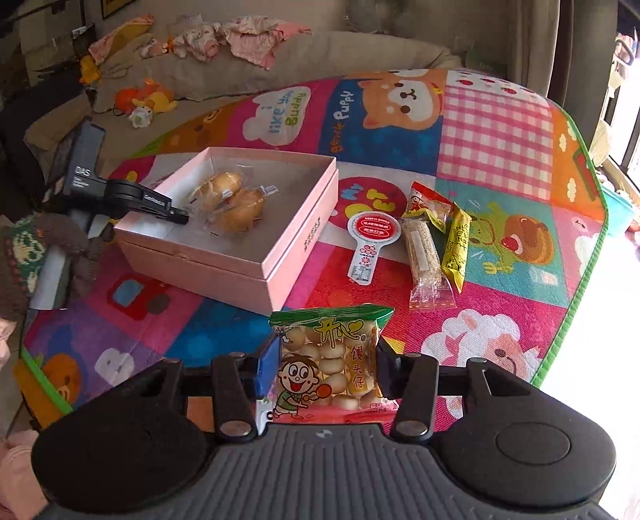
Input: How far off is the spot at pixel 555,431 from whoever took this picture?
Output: 4.4 centimeters
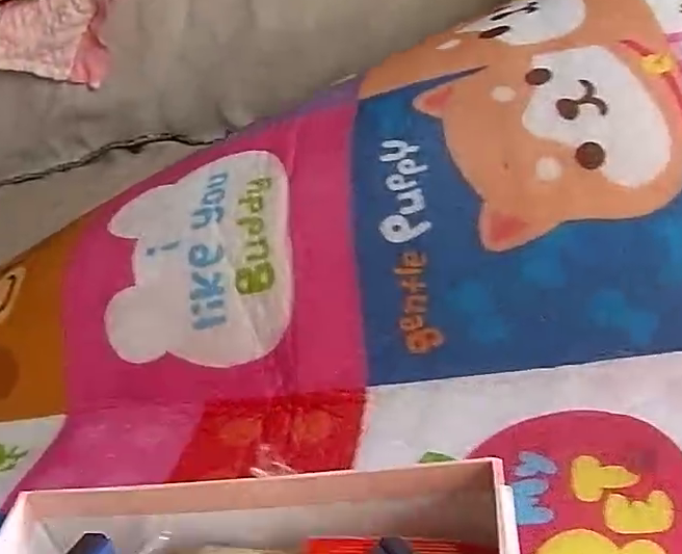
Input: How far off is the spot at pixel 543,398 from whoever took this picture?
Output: 37.6 centimeters
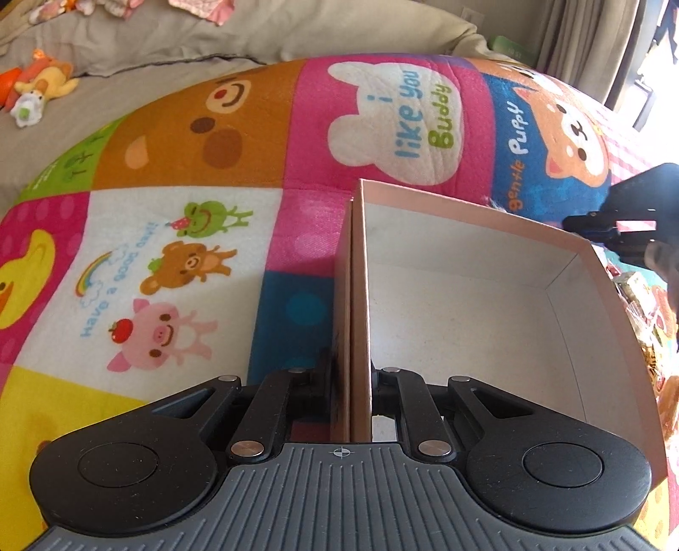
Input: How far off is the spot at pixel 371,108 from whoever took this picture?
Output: 25.6 centimeters
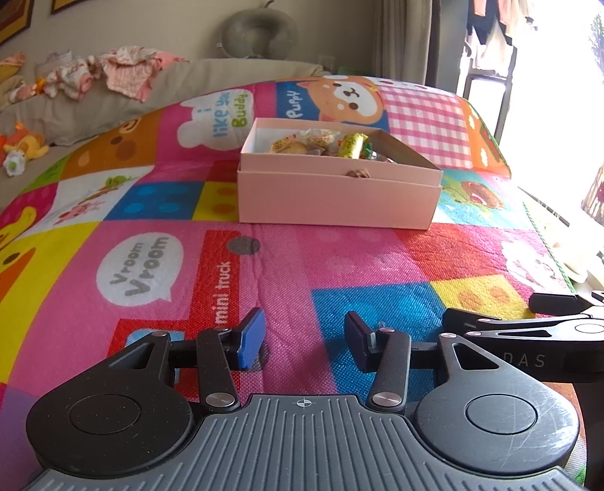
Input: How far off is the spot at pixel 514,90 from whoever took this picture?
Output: 179.8 centimeters
